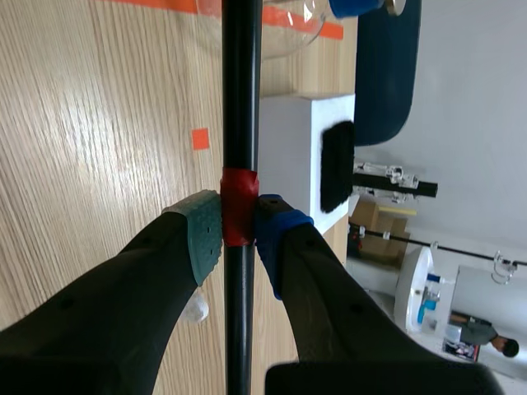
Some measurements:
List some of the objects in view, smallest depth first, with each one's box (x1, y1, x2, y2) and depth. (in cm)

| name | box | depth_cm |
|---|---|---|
| black metal pole | [222, 0, 262, 395] | 9.3 |
| clear plastic object | [196, 0, 405, 59] | 24.0 |
| clear plastic object | [180, 290, 209, 323] | 25.0 |
| white box | [258, 95, 355, 234] | 32.2 |
| black fuzzy cloth | [320, 121, 355, 213] | 34.8 |
| dark blue chair | [354, 0, 422, 146] | 59.6 |
| cardboard box | [350, 201, 410, 269] | 229.4 |

